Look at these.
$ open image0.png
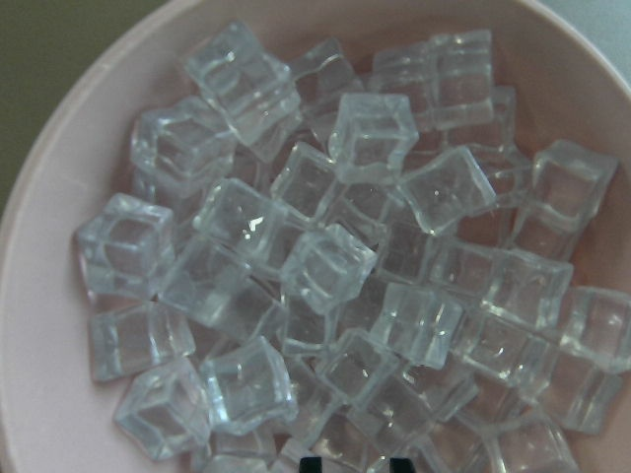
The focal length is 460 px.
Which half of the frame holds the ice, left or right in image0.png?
left

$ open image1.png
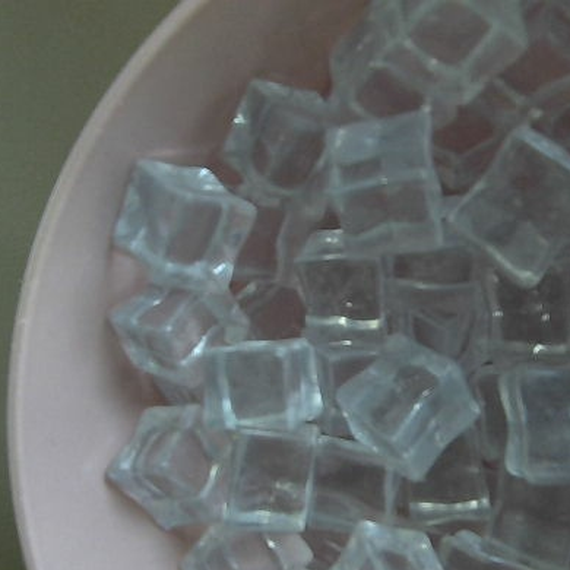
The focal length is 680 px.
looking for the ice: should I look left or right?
left

